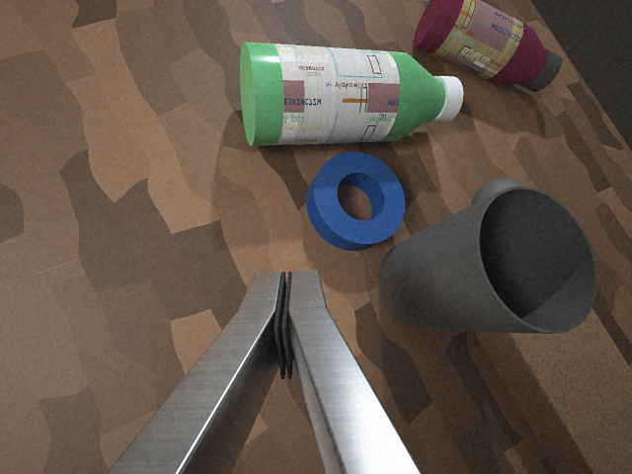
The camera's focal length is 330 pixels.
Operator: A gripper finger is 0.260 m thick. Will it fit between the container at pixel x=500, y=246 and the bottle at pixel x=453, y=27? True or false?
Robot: false
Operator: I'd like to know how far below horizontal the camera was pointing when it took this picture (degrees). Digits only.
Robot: 68
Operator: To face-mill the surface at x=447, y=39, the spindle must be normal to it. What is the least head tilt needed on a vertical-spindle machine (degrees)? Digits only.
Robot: 79
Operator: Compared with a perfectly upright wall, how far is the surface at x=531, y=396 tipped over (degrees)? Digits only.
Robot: 0
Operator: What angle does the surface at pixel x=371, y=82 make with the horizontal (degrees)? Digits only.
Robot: 19
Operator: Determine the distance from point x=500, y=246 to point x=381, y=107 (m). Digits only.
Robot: 0.105
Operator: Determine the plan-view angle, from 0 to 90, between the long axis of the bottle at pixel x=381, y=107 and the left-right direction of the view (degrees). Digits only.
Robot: 11
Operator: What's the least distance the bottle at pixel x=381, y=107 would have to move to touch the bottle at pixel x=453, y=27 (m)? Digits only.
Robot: 0.042
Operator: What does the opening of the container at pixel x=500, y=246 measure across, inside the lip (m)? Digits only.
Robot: 0.060
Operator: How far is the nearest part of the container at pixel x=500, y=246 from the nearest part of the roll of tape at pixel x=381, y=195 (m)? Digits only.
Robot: 0.008
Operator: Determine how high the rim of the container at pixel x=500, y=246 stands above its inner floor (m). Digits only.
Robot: 0.085
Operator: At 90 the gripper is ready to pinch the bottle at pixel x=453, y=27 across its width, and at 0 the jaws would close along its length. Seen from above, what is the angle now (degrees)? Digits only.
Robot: 16
